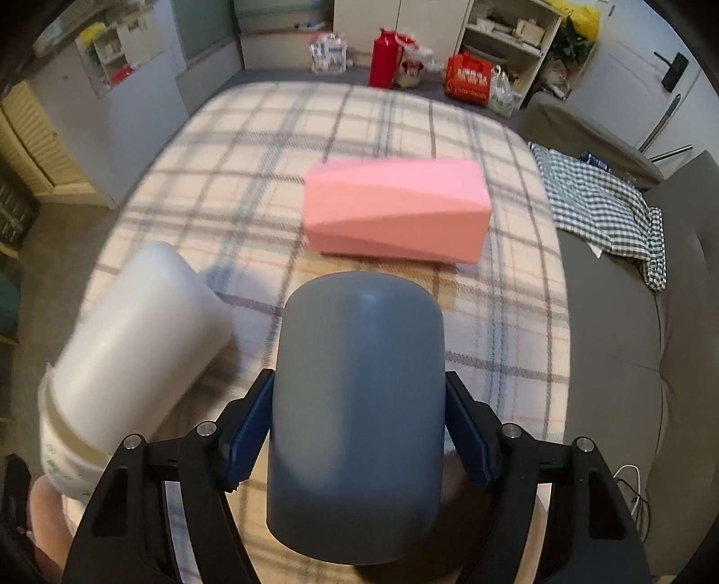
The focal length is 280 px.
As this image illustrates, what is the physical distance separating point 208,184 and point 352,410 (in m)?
0.21

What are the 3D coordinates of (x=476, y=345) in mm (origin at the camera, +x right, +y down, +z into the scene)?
(74, 27, 163)

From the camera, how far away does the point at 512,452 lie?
0.06 metres

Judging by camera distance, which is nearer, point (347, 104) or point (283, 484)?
point (283, 484)

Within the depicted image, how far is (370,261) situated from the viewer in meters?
0.18

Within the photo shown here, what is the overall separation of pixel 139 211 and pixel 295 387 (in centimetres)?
22.5

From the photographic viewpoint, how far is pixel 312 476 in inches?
2.86

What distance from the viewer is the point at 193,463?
56mm

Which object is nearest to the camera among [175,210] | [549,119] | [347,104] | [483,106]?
[175,210]

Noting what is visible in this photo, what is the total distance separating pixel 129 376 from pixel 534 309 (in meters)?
0.24

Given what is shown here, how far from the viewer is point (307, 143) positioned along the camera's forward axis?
21.2 cm

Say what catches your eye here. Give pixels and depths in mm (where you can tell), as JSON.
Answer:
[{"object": "plaid tablecloth", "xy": [270, 157], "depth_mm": 204}, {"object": "checked cloth", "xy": [602, 211]}, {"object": "pink faceted box", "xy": [396, 211], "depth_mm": 130}, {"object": "grey cup", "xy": [357, 413], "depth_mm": 77}]

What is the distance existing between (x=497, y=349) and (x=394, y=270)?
0.09 m

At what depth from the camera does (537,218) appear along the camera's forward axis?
0.669 feet

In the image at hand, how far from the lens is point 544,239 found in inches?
7.71

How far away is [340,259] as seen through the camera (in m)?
0.18

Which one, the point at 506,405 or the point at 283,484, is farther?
the point at 506,405

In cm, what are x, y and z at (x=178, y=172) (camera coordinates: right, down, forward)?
(-16.7, -12.0, 19.5)
